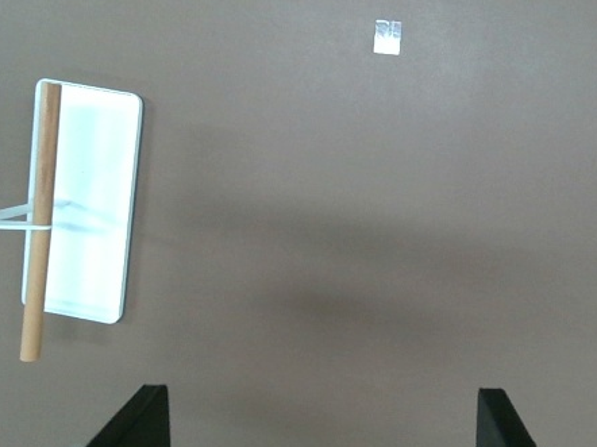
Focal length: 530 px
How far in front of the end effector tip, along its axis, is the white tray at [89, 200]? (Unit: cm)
36.3 cm
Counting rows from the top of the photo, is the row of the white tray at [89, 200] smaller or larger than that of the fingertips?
smaller
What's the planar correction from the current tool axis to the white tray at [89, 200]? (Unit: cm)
left: 26.0 cm; up: 3.0 cm
